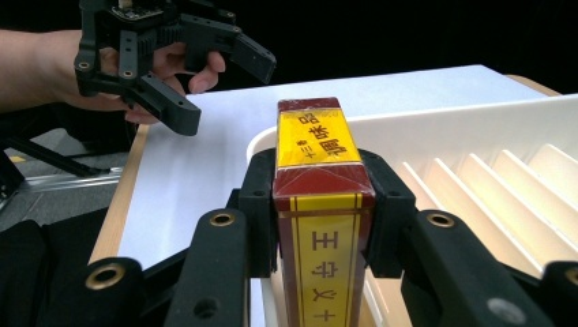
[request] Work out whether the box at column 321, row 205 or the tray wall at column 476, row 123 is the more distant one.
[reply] tray wall
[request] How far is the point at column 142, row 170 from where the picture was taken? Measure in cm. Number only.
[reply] 28.0
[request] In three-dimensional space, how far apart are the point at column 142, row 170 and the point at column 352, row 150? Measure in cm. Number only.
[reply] 24.9
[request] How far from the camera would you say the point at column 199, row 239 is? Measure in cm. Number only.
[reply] 6.6
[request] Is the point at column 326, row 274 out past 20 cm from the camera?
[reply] No
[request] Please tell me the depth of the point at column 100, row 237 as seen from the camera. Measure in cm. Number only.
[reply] 22.2
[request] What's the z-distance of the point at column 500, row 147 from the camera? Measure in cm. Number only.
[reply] 19.2
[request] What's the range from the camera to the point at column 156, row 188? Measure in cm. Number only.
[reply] 25.9
